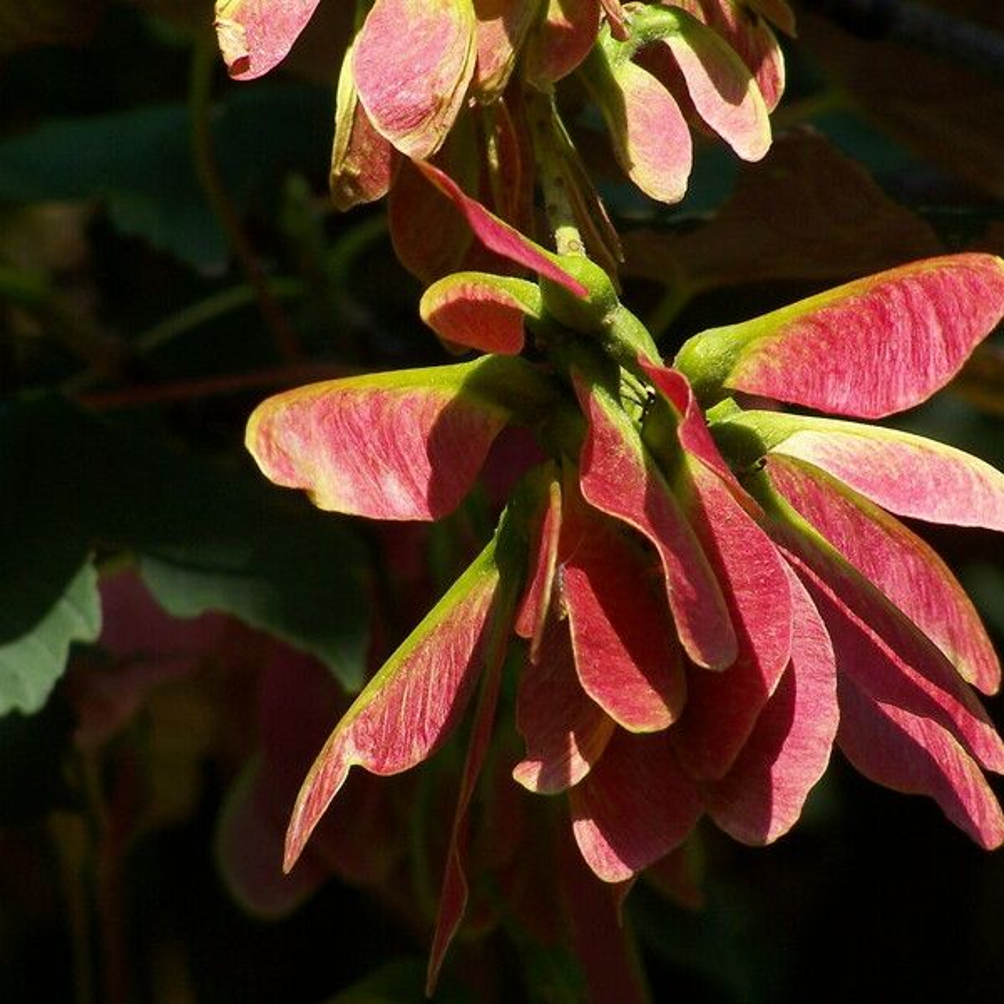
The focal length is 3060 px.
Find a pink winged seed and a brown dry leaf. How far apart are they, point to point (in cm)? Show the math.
Pink winged seed: at (459, 827), depth ≈ 22.7 cm
Brown dry leaf: at (788, 226), depth ≈ 32.3 cm
Difference in the image plane ≈ 6.3 cm
Depth difference = 32.3 − 22.7 = 9.6 cm
Distance = √(difference in the image plane² + depth difference²) = √(6.3² + 9.6²) = 11.5 cm
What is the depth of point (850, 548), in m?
0.232
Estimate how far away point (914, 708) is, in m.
0.228
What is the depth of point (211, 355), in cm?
42.0
